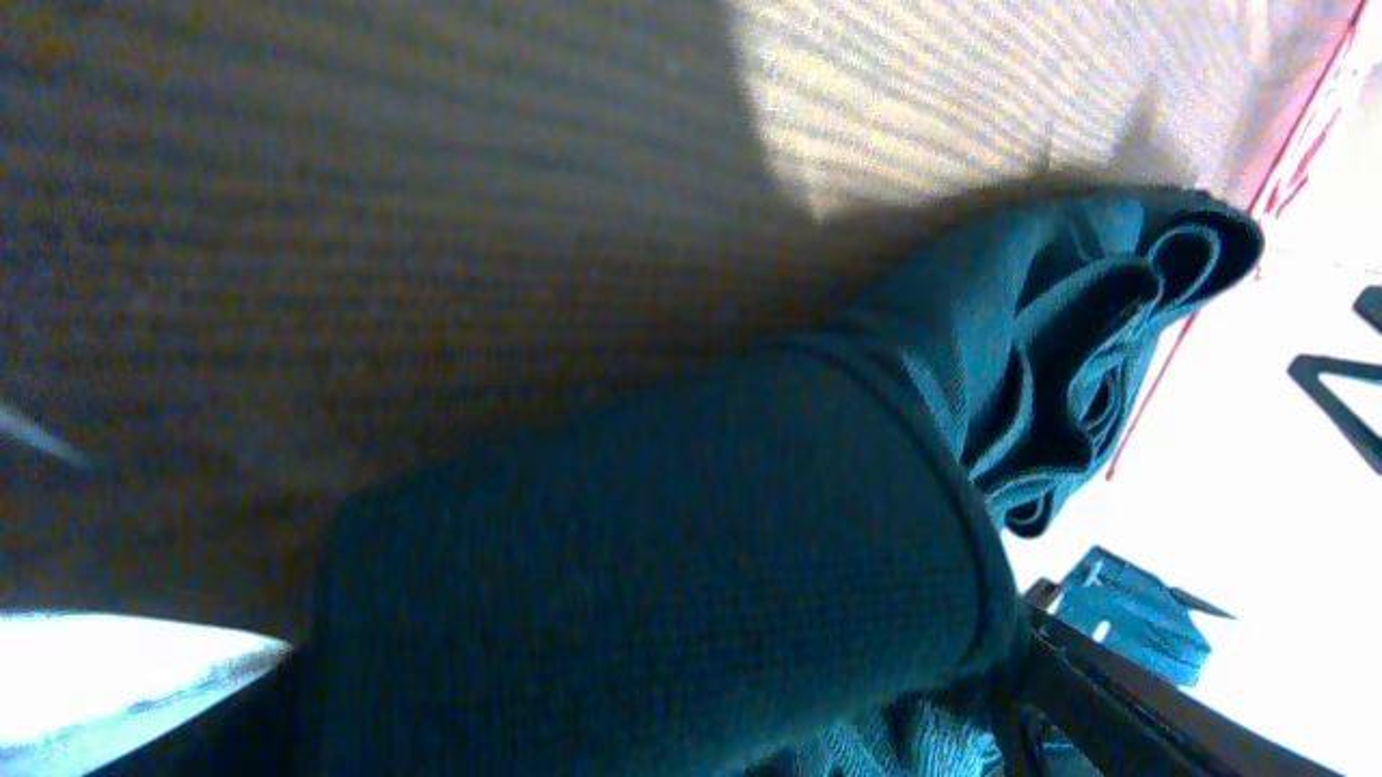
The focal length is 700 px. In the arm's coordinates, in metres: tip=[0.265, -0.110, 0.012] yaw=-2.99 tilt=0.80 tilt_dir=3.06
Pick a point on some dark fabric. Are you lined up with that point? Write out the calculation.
Dark fabric: pixel (692, 540)
Going straight down, the gripper lands at: (562, 526)
Error right in the image ≈ -0.004 m
Error up in the image ≈ 0.026 m
Image right, in the arm's axes = (cos(yaw), sin(yaw)) = (cos(-2.99), sin(-2.99)) = (-0.989, -0.151)
Image up, in the arm's axes = (-sin(yaw), cos(yaw)) = (0.151, -0.989)
Move = error right × image right + error up × image up = -0.004 × (-0.989, -0.151) + 0.026 × (0.151, -0.989) = (0.008, -0.025) m
Goal = tip + move = (0.265, -0.110) + (0.008, -0.025) = (0.273, -0.135) m
Length of the move = √(0.008² + (-0.025)²) = 0.026 m
Lined up (within 0.02 m)? 0.026 ≥ 0.02, so no
